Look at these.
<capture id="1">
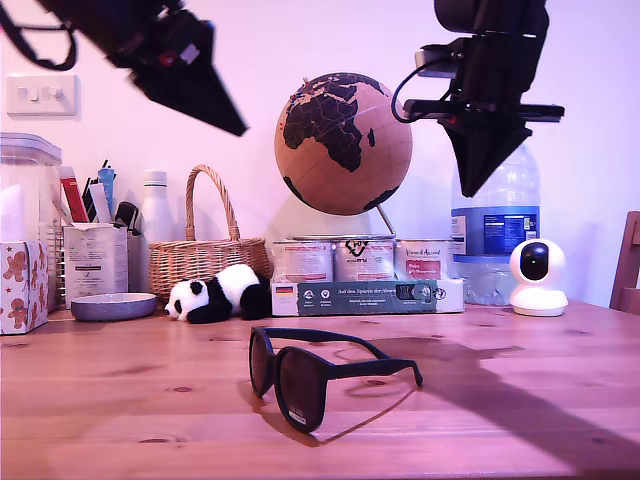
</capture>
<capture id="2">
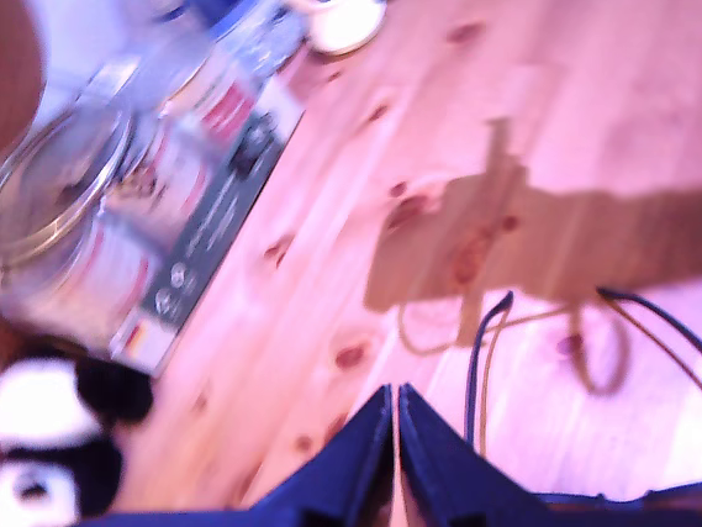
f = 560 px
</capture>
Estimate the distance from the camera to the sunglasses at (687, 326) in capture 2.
Roughly 29.1 centimetres.
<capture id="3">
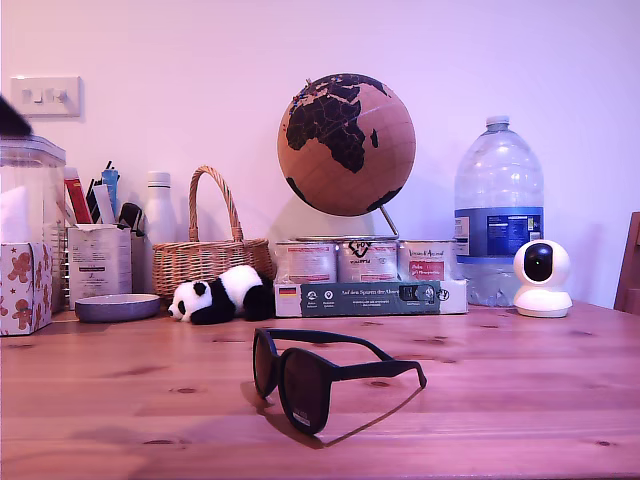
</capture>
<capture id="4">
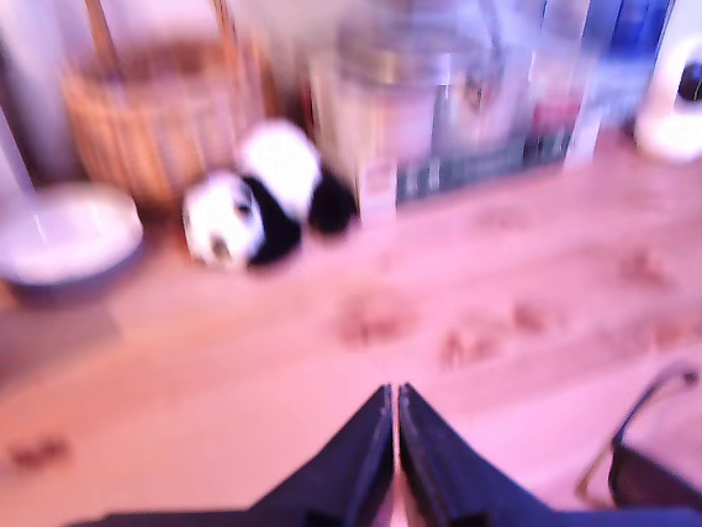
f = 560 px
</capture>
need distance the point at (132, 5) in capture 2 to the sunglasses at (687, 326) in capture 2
About 59.5 centimetres, straight-line.
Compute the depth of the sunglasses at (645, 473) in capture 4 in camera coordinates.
Approximately 33.4 centimetres.
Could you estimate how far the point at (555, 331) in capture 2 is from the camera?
32.9 centimetres.
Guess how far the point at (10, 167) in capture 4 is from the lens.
54.1 centimetres.
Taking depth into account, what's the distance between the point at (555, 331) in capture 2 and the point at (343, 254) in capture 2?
Approximately 19.0 centimetres.
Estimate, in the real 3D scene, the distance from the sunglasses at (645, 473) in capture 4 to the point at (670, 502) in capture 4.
Approximately 2.1 centimetres.
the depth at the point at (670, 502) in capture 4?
It's 31.8 centimetres away.
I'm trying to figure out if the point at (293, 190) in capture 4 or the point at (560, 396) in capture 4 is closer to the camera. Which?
The point at (560, 396) in capture 4 is the nearer one.
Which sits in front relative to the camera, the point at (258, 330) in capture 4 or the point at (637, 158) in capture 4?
Should be the point at (258, 330) in capture 4.
